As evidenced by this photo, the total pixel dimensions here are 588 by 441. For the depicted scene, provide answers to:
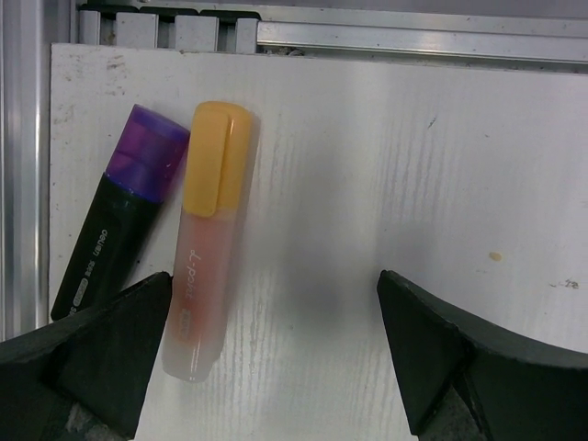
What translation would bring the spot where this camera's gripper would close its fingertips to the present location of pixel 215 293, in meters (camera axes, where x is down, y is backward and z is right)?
(0.005, -0.003, -0.027)

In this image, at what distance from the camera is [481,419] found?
0.237 feet

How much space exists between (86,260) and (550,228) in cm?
19.1

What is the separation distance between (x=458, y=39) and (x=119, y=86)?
0.489ft

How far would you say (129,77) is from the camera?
15.5cm

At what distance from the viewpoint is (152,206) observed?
0.148 m

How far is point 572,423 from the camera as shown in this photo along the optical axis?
0.054 m

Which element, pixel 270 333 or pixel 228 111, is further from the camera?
pixel 270 333

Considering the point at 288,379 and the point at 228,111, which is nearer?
the point at 228,111

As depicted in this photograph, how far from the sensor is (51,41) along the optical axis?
16.0 centimetres

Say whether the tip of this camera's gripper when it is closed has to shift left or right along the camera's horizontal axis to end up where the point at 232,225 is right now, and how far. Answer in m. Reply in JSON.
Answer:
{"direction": "left", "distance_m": 0.020}

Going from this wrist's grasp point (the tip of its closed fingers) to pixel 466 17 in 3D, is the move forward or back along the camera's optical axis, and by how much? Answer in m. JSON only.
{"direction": "forward", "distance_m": 0.023}

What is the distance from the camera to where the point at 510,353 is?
2.83 inches

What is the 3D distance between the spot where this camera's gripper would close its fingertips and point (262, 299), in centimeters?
1.6

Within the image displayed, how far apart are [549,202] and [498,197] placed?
0.020 metres

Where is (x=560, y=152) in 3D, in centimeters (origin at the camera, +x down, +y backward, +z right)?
(-2.8, -13.7, 10.1)

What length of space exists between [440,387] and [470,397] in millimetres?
15

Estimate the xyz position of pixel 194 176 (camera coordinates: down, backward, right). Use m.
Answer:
(-0.018, -0.140, -0.041)

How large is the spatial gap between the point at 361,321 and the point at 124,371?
0.303ft

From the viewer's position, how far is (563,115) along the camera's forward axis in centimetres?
13.6

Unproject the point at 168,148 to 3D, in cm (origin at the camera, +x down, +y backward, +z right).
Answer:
(-3.0, -14.3, -5.3)

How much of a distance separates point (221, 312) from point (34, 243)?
9.5 cm

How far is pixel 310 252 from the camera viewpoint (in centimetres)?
15.3

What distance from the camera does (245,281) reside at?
158 millimetres
